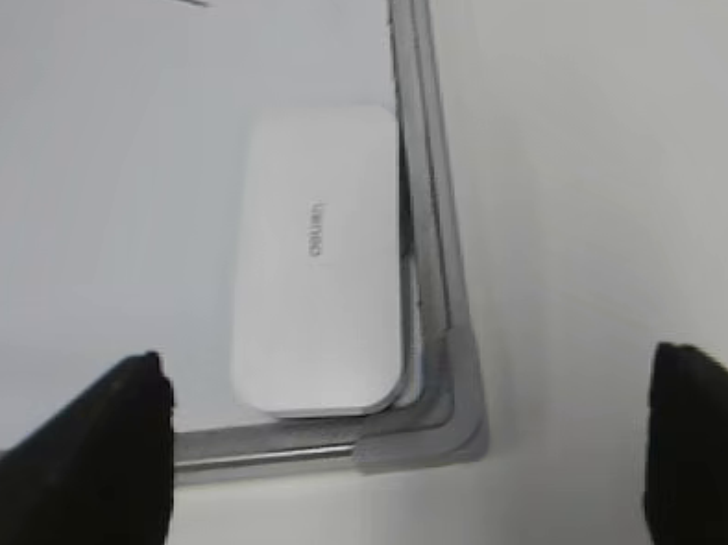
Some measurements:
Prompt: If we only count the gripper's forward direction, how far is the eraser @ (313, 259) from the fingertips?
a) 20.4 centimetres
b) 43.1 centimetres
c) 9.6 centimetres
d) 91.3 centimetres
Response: a

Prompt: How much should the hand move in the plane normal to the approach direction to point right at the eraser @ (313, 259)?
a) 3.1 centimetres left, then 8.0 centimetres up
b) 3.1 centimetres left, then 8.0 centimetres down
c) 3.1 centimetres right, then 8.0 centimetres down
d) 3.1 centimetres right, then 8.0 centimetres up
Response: b

